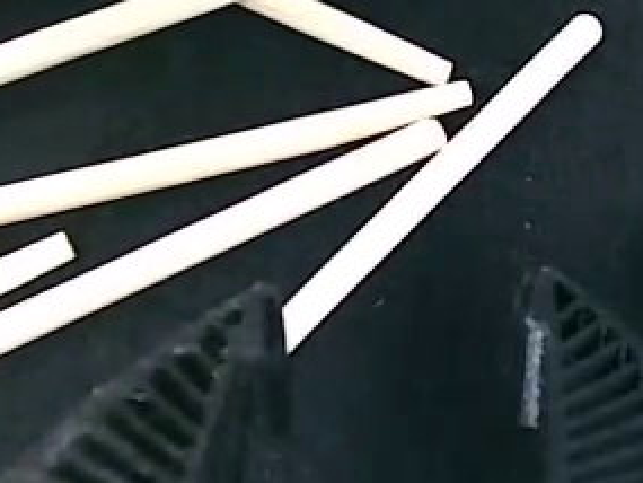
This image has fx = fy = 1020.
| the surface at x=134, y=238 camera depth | 16.4 cm. |
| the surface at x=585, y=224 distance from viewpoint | 16.9 cm. |
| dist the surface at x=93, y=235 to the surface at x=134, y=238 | 0.6 cm. |
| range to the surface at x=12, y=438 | 15.9 cm. |
